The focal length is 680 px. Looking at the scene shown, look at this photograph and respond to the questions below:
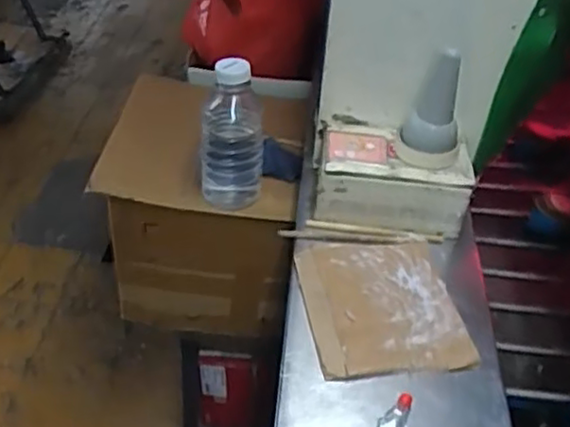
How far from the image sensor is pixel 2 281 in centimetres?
185.5

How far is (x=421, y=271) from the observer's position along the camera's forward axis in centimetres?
85.1

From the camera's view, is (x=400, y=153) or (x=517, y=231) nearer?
(x=400, y=153)

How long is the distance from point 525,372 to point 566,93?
0.63m

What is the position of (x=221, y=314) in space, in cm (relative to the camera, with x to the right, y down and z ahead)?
(-11.4, 18.2, 122.9)

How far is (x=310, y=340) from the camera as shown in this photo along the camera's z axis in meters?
0.76

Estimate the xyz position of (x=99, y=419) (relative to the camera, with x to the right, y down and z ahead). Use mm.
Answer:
(-446, 497, 1639)

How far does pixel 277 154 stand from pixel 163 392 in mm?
837

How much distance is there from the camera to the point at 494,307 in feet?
2.91

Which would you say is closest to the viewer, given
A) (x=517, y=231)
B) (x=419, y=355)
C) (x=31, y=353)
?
(x=419, y=355)

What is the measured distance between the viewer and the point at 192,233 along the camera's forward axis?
1.08 meters

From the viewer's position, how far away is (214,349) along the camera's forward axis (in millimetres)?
1329

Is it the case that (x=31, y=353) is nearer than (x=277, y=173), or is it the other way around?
(x=277, y=173)

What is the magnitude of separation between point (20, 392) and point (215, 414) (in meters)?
0.53

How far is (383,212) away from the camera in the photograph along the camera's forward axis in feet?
2.96

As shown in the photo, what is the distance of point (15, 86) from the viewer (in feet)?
8.71

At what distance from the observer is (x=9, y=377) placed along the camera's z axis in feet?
5.55

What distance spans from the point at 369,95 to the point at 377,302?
0.31m

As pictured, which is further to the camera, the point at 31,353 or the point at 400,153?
the point at 31,353

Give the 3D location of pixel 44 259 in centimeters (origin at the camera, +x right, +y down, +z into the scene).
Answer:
(-70.9, 13.5, 200.3)

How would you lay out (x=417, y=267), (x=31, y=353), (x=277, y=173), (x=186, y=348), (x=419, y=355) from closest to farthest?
(x=419, y=355), (x=417, y=267), (x=277, y=173), (x=186, y=348), (x=31, y=353)

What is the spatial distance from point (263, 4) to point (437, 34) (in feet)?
1.45

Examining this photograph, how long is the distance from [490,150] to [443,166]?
0.633ft
